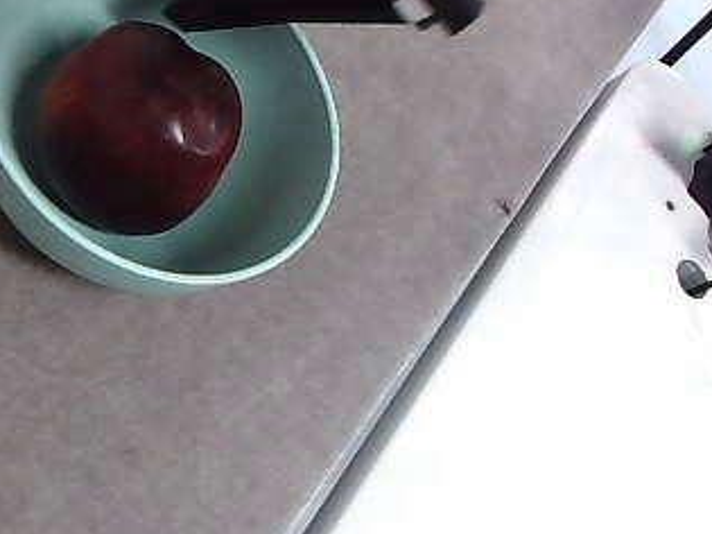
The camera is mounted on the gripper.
1. Let me know the depth of the spot at [507, 100]. Use cm. Round it. Leave out the unit.
48
2. From where this photo was taken, how far away is the spot at [489, 39]? Use cm. Round it. Leave out the unit.
49
3. Checking: how far is the spot at [654, 123] from my camera right now? Use cm. Round it. Leave out the unit.
53
4. Which object lies further away from the lens, the spot at [550, 102] or the spot at [80, 250]?
spot at [550, 102]
5. Camera-to-spot at [195, 143] range? Use cm. Round it. Leave out the unit.
31
6. How far away does the spot at [107, 521] sit from the point where this was shot? Use cm. Round it. Leave out the unit.
31
7. Measure how far the spot at [550, 102] and the spot at [80, 250] are from each other. Use cm. Round it. Leave out the unit.
28
